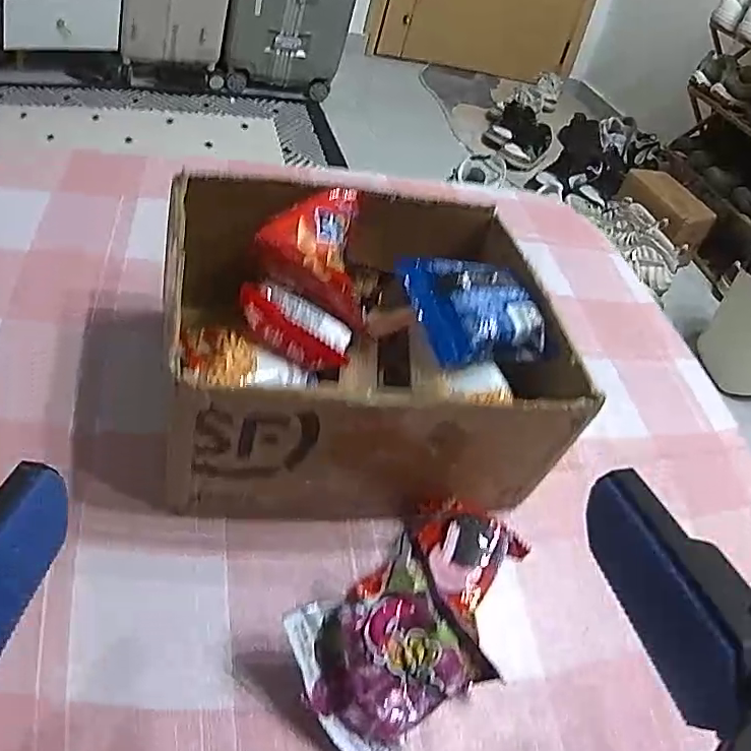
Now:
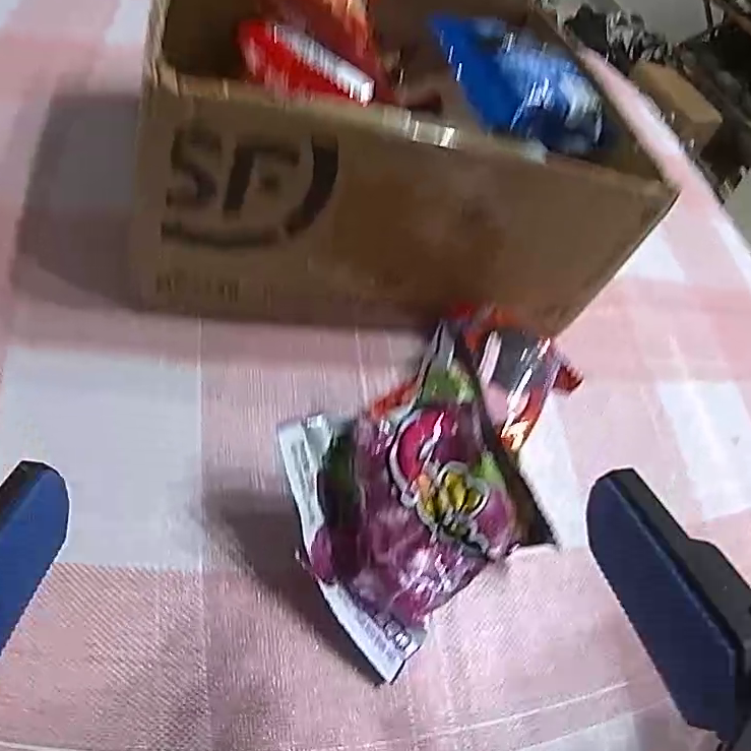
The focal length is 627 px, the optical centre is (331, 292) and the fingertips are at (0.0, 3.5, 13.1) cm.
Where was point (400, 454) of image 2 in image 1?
[371, 630]
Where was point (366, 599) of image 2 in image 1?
[354, 725]
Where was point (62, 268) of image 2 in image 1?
[111, 479]
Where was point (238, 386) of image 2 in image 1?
[256, 573]
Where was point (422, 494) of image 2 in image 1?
[391, 653]
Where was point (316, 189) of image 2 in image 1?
[305, 440]
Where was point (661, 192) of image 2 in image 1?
[588, 402]
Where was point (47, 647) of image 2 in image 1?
out of view
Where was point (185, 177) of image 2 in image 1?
[207, 437]
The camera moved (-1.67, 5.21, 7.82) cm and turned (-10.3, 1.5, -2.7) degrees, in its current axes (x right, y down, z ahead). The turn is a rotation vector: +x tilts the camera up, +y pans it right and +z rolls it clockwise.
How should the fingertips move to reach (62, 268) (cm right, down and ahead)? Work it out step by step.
In image 1: (111, 479)
Lens distortion: too large to triangulate
Estimated depth: about 27.2 cm
Right of the camera: about -12.5 cm
Down from the camera: about -1.1 cm
From the fingertips = (right, down, depth) - fingertips = (-12.5, -1.1, 27.2) - (0.0, 3.5, 13.1) = (-12.5, -4.6, 14.1) cm
If I closed now, would that point be between the fingertips? no
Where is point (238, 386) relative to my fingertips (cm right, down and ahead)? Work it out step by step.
In image 1: (256, 573)
Lens distortion: too large to triangulate
Estimated depth: about 26.1 cm
Right of the camera = (x - centre x) * depth / focal length = (238 - 331) * 26.1 / 627 = -3.9 cm
Down from the camera = (y - centre y) * depth / focal length = (386 - 292) * 26.1 / 627 = 3.9 cm
From the fingertips = (right, down, depth) - fingertips = (-3.9, 3.9, 26.1) - (0.0, 3.5, 13.1) = (-3.9, 0.4, 13.0) cm
If I closed now, would that point be between the fingertips? no
